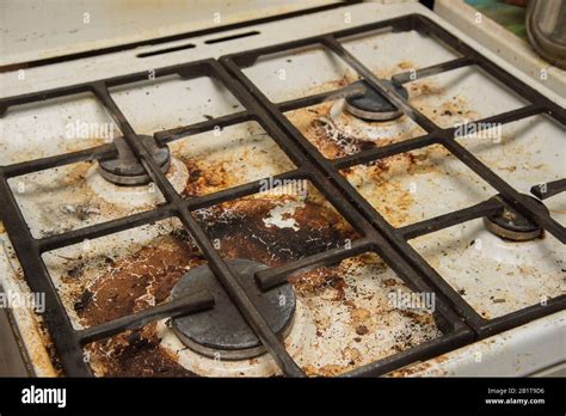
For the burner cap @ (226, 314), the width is 96mm.
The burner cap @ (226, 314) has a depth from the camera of 1005mm.
